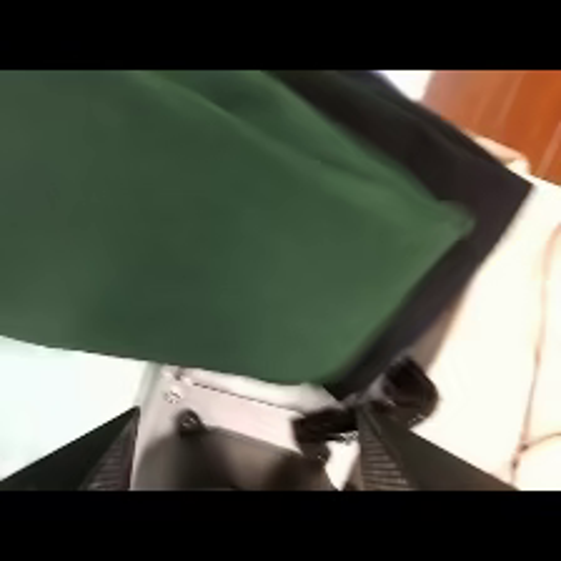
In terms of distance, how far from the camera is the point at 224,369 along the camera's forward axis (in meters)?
0.385

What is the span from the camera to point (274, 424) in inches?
17.87

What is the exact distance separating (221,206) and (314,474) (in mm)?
235

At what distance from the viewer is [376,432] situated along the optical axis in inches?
6.86

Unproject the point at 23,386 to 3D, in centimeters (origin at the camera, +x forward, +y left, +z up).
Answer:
(41.2, 15.8, -5.4)

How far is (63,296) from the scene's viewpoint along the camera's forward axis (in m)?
0.328

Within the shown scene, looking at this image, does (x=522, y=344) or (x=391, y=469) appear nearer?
(x=391, y=469)

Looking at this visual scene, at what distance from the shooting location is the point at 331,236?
0.338m

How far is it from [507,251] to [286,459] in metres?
0.236

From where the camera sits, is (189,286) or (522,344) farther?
(522,344)

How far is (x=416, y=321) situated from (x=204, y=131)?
21.7 centimetres

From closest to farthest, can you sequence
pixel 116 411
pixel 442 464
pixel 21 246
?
1. pixel 442 464
2. pixel 21 246
3. pixel 116 411

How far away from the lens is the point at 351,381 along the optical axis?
434 mm

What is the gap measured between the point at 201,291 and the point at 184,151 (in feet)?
0.270

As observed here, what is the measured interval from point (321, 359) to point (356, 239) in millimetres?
98

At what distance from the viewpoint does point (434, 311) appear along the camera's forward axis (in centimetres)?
42.5

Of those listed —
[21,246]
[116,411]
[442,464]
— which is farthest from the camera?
[116,411]

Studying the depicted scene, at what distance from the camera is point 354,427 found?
0.459 meters

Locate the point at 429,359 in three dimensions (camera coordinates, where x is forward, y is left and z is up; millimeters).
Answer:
(464, -150, -39)

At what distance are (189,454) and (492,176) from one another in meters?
0.288

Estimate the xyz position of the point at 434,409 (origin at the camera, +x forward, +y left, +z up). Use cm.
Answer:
(45.5, -15.1, -7.8)

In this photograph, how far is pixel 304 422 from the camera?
0.459 m

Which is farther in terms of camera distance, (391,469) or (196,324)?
(196,324)
